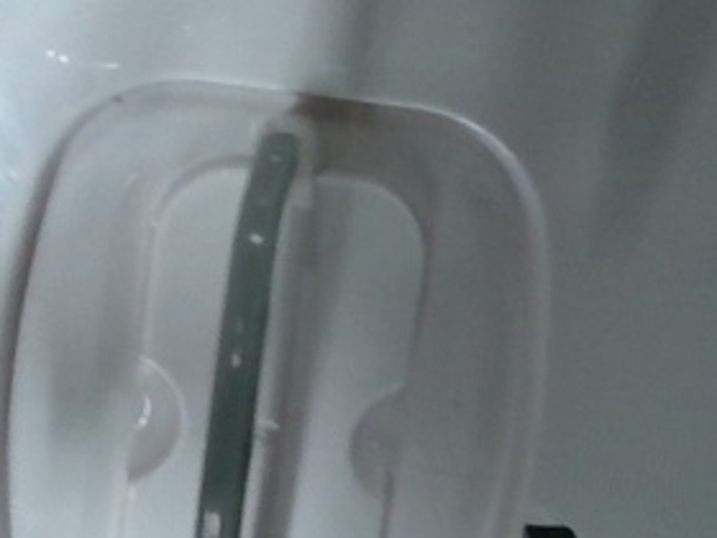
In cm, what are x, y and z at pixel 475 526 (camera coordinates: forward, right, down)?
(22.3, 2.5, 5.5)

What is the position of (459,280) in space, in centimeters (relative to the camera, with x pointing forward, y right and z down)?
(21.2, 2.1, 0.2)

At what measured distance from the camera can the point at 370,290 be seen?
0.688 feet

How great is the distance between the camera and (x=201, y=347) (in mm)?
204

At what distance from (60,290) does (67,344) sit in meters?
0.01

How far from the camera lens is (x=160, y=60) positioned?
19.4 cm

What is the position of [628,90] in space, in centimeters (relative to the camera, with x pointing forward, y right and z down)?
(20.8, 5.6, -3.7)

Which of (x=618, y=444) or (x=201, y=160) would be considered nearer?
(x=201, y=160)

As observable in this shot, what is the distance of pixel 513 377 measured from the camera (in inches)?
8.59

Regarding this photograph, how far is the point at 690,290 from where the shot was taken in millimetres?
220

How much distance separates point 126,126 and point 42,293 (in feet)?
0.13

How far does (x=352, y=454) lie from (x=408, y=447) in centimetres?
1.2

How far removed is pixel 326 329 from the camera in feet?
0.69

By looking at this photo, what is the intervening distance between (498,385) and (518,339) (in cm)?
1.1

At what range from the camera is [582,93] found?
0.21 meters

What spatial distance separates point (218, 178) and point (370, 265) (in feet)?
0.12

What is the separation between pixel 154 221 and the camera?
7.82 inches

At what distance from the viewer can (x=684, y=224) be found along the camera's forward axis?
0.22 metres

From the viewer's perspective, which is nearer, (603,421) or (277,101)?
(277,101)

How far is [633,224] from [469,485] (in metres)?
0.07
